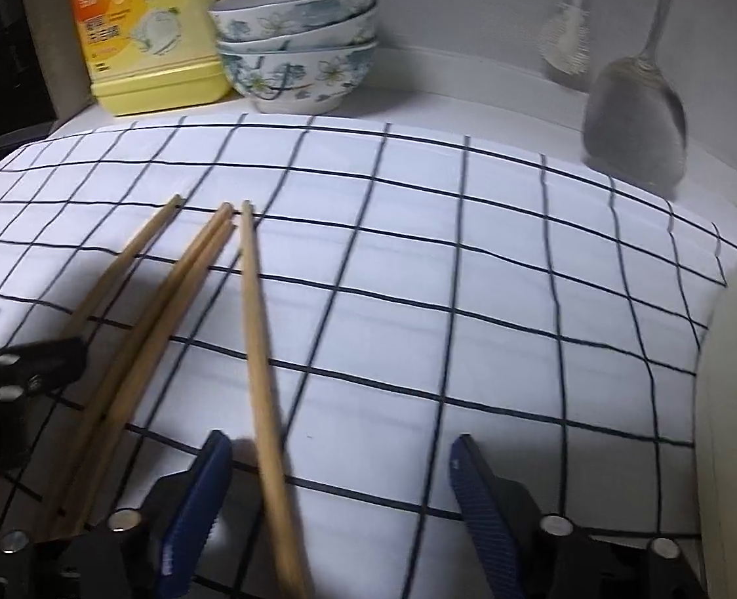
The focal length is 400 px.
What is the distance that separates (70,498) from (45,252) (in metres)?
0.148

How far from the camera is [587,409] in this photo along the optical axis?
0.437ft

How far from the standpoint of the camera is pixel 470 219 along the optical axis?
0.646 ft

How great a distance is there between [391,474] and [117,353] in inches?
4.36

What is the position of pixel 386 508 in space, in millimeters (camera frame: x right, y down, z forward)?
(6, 61, 107)

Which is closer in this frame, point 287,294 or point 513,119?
point 287,294

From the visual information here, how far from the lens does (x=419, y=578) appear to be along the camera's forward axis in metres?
0.094

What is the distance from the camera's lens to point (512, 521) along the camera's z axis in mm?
72

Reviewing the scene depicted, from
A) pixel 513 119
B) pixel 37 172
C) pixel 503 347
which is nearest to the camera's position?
pixel 503 347

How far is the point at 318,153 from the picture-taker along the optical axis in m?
0.220

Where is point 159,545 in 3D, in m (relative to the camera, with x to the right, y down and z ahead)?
(-0.040, 0.046, 0.059)

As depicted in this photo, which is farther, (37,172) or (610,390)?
(37,172)

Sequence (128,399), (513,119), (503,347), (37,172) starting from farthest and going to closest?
(513,119) → (37,172) → (503,347) → (128,399)

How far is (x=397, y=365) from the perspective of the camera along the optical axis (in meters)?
0.141

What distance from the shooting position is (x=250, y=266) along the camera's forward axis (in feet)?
0.542

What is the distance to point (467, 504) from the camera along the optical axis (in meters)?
0.096

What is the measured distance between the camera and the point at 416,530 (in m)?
0.104

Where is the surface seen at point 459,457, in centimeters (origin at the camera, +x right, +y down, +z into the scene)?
(2.7, 4.5, 10.8)

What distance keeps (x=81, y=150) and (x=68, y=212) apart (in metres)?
0.079

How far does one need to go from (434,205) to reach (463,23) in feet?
0.696

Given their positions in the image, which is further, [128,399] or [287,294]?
[287,294]

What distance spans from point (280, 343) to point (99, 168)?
200 millimetres

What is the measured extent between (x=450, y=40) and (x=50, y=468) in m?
0.392
